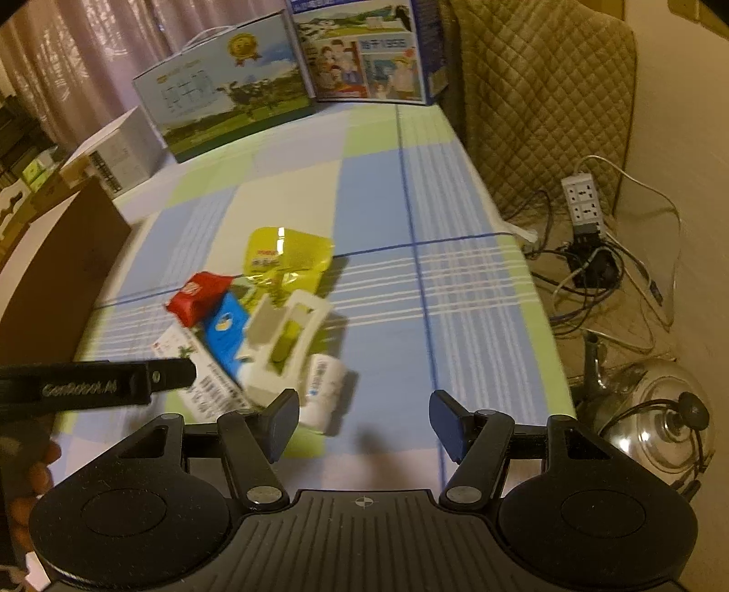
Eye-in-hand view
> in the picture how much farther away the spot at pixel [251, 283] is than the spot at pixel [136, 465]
about 25.5 centimetres
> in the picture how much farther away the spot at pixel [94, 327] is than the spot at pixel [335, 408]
about 10.8 centimetres
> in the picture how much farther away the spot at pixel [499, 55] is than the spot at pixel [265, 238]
about 15.5 centimetres
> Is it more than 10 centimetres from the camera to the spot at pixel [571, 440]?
nope
